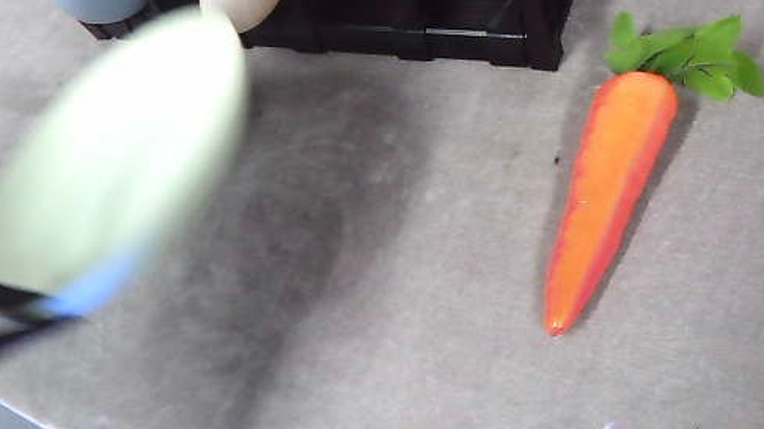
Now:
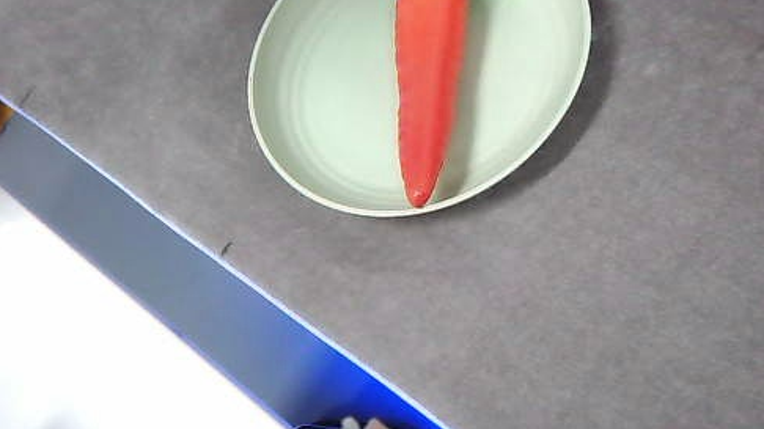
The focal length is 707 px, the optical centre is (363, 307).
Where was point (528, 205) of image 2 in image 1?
[354, 338]
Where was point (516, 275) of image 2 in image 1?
[355, 405]
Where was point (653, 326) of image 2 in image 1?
[477, 425]
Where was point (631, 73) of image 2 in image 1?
[414, 202]
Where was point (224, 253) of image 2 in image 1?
out of view
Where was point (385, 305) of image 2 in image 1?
out of view
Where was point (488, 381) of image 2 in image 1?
out of view
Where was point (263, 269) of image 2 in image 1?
out of view
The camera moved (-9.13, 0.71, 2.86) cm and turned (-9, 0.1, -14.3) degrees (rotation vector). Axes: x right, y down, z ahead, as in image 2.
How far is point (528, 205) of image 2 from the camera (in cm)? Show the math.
In image 1: (354, 338)
Lens distortion: small
With the camera's turn undone = (354, 338) rotated by (9, -0.1, 14.3) degrees = (359, 224)
Shift in x = 359 − 528 = -169 px
Pixels from centre = 359 − 363 = -4 px
Depth = (focal length × move right − pixels from centre × move ahead) ÷ shift = (707 × (-9.13) − (-4) × 2.86) ÷ (-169) = (-6454.91 − (-11.44)) ÷ (-169) = -6443.47 ÷ (-169) = 38.1 cm
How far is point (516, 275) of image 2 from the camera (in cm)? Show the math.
In image 1: (355, 405)
Lens distortion: small
With the camera's turn undone = (355, 405) rotated by (9, -0.1, 14.3) degrees = (344, 289)
Shift in x = 344 − 516 = -172 px
Pixels from centre = 344 − 363 = -19 px
Depth = (focal length × move right − pixels from centre × move ahead) ÷ shift = (707 × (-9.13) − (-19) × 2.86) ÷ (-172) = (-6454.91 − (-54.34)) ÷ (-172) = -6400.57 ÷ (-172) = 37.2 cm
